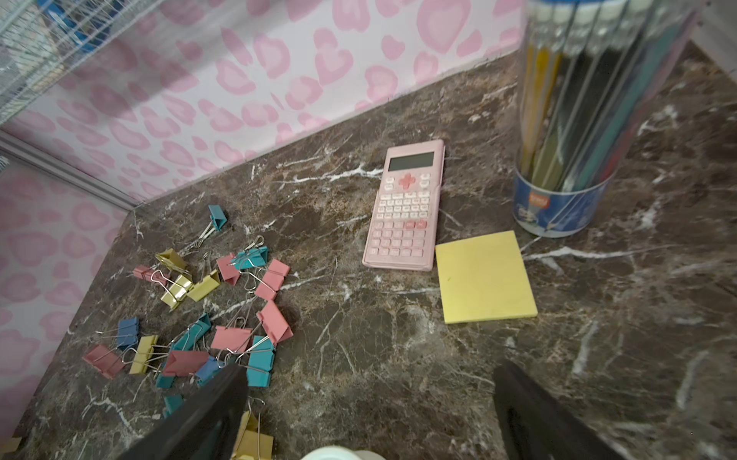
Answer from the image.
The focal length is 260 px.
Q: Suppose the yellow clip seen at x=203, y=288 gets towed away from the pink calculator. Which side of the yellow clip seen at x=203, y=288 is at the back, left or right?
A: right
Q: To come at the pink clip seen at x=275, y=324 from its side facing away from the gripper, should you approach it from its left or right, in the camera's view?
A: left
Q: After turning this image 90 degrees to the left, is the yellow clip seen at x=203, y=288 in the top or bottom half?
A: bottom
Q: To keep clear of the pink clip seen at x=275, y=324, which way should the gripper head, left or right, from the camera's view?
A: right
